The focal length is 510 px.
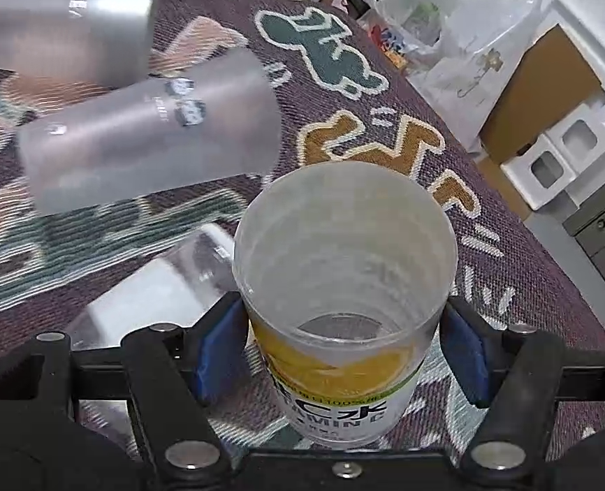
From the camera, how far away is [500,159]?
1.669 metres

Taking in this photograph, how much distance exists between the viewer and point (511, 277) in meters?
0.405

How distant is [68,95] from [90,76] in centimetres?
2.7

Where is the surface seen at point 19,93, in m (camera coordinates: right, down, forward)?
(-0.210, -0.104, 0.329)

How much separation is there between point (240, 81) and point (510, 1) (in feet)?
4.522

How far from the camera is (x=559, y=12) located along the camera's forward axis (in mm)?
1358

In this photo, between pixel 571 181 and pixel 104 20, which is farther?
pixel 571 181

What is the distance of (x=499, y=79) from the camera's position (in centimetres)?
146.1

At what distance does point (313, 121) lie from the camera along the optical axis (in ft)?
1.360

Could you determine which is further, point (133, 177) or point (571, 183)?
point (571, 183)

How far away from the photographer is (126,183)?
0.295 meters

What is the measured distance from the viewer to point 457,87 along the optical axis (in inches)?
58.14

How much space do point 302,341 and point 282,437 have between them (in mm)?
196

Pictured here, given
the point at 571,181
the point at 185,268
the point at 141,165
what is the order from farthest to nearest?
the point at 571,181
the point at 141,165
the point at 185,268

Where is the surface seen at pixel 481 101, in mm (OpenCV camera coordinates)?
(562, -446, 1522)

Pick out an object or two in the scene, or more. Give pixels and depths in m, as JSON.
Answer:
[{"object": "yellow label", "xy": [339, 378], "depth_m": 0.123}]

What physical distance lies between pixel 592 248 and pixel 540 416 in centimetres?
177.4

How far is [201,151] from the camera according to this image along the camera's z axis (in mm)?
295
